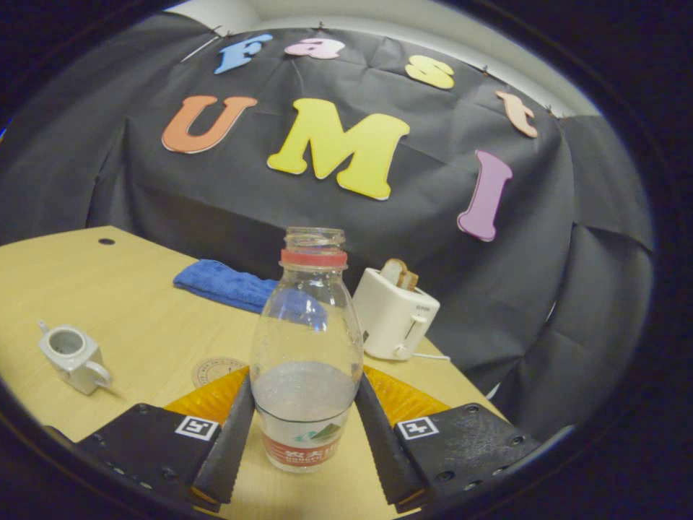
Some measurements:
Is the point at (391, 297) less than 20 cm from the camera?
Nope
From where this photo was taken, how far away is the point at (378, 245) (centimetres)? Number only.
62.6
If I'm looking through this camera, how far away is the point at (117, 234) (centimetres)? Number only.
52.4
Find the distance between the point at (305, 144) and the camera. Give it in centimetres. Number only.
58.6
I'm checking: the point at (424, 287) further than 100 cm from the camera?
Nope
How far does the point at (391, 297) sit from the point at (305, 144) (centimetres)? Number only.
52.3
